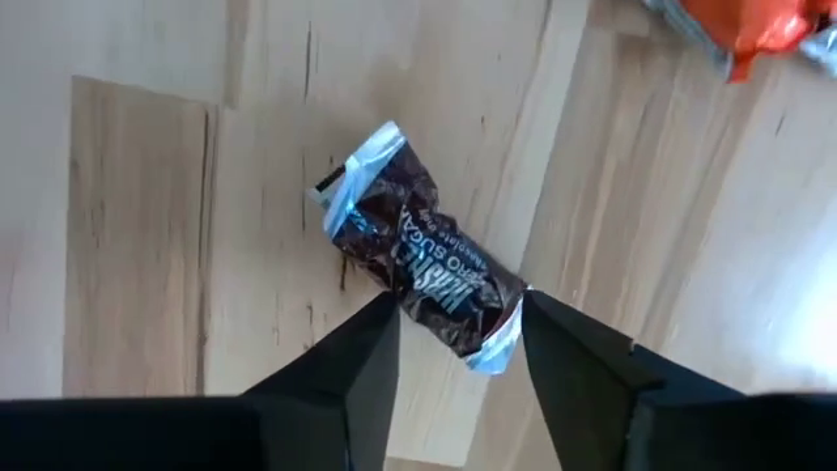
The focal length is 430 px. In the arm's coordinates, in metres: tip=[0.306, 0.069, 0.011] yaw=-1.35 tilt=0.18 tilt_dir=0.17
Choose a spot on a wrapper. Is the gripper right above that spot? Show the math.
Wrapper: pixel (402, 241)
Where the gripper would land: (466, 308)
Gap right in the image ≈ -0.017 m
Gap up in the image ≈ 0.017 m
Image right, in the arm's axes = (cos(yaw), sin(yaw)) = (cos(-1.35), sin(-1.35)) = (0.219, -0.976)
Image up, in the arm's axes = (-sin(yaw), cos(yaw)) = (0.976, 0.219)
Move = gap right × image right + gap up × image up = -0.017 × (0.219, -0.976) + 0.017 × (0.976, 0.219) = (0.013, 0.020) m
New position = tip + move = (0.306, 0.069) + (0.013, 0.020) = (0.319, 0.089) m
Distance to move = √(0.013² + 0.020²) = 0.024 m
Lined up (within 0.02 m)? 0.024 ≥ 0.02, so no
